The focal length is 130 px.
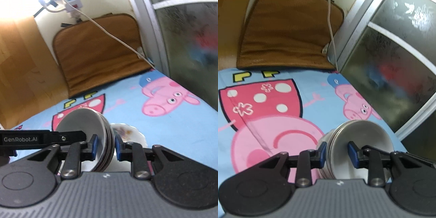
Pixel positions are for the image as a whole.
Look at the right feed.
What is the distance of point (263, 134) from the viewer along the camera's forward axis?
0.191m

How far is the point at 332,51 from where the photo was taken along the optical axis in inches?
22.08

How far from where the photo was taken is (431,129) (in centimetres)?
32.3

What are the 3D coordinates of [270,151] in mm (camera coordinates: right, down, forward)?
(-92, 65, 177)

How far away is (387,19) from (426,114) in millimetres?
410

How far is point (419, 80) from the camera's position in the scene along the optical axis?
14.14 inches

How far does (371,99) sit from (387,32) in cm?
31.5

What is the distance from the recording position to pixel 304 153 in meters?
0.095

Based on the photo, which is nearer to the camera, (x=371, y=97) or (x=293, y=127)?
(x=293, y=127)

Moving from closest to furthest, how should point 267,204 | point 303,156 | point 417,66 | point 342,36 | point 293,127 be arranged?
point 267,204, point 303,156, point 293,127, point 417,66, point 342,36

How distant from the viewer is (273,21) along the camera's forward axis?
0.980 feet

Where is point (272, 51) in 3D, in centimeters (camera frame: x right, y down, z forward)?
(-19.3, -19.7, 37.2)

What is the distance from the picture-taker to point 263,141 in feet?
0.601

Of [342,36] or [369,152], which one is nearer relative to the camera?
[369,152]

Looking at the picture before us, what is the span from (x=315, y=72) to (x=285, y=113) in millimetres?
212

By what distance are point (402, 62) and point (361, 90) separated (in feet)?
0.796

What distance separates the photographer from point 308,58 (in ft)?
1.550
